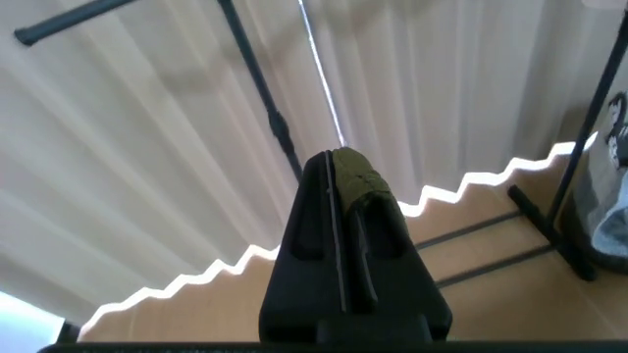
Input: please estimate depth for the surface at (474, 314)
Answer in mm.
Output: 1016 mm
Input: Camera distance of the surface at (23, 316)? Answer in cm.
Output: 128.7 cm
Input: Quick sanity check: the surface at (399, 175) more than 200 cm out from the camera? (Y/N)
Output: N
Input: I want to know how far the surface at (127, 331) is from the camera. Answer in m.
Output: 1.362 m
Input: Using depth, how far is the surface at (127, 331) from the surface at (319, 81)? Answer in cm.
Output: 131.7 cm
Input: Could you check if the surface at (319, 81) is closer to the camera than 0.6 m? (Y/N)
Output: N
